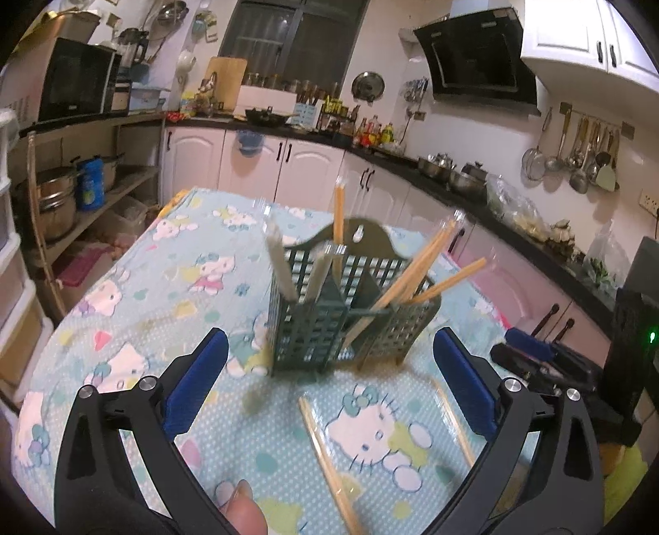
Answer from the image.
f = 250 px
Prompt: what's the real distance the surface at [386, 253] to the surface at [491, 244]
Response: 52 cm

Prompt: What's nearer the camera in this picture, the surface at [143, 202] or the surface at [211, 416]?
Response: the surface at [211, 416]

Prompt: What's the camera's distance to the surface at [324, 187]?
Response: 177 cm

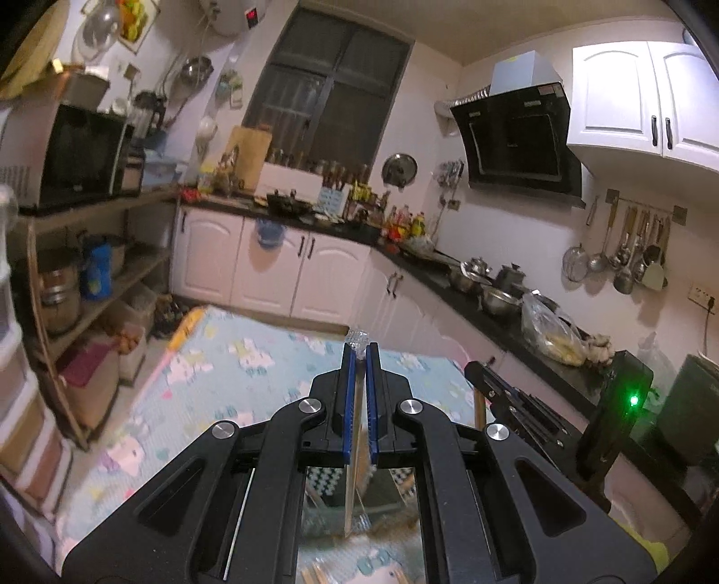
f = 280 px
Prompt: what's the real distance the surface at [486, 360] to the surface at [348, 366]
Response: 82 cm

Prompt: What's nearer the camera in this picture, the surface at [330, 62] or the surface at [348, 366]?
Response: the surface at [348, 366]

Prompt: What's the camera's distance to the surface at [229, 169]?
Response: 168 cm

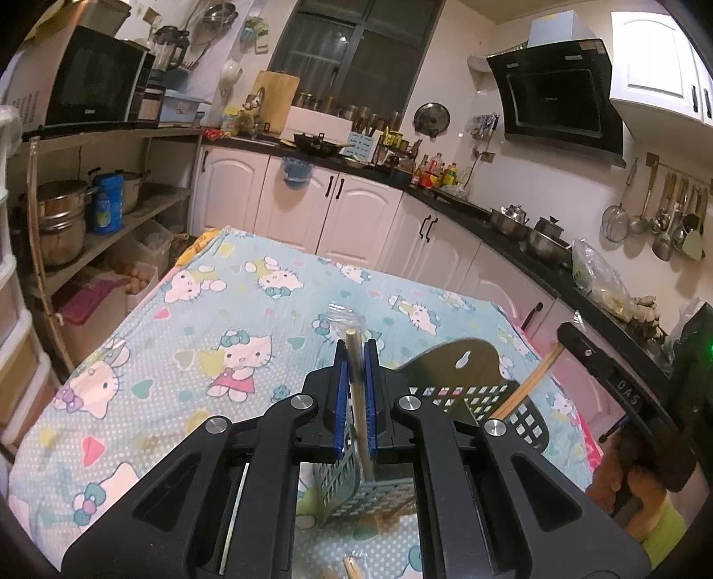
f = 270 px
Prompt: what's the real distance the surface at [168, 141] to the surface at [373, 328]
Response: 161 cm

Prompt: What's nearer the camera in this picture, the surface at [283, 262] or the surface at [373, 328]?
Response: the surface at [373, 328]

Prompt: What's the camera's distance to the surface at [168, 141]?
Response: 116 cm

